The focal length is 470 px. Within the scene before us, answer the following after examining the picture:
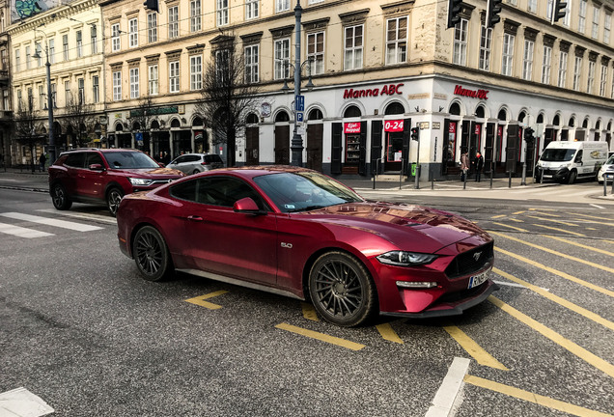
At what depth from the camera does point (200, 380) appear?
10.6 feet

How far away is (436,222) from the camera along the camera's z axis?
4.45m

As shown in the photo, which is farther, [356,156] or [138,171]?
[356,156]

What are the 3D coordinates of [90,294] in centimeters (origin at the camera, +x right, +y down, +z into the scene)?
(-244, 97, 528)

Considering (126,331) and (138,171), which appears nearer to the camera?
(126,331)

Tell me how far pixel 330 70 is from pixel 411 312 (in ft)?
90.7

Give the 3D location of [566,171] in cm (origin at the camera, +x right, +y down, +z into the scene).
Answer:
(1473, -211, 2664)

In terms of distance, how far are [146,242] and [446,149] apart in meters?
23.8

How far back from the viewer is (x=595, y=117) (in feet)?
135

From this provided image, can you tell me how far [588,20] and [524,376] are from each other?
44.7m

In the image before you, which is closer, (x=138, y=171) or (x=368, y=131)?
(x=138, y=171)

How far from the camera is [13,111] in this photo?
187ft

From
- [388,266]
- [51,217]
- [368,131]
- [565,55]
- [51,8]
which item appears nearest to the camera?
[388,266]

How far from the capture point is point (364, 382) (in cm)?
321

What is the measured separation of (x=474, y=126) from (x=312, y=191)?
26327 mm

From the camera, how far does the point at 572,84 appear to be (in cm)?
3756

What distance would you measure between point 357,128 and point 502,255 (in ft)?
73.2

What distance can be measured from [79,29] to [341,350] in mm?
52657

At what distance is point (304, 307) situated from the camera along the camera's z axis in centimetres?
482

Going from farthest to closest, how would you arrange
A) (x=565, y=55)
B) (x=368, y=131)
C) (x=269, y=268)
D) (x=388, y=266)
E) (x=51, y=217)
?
(x=565, y=55) > (x=368, y=131) > (x=51, y=217) > (x=269, y=268) > (x=388, y=266)

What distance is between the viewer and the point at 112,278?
19.6 ft

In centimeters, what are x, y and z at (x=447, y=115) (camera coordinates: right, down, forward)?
(795, -527, 2655)

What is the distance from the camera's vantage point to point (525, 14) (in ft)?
103
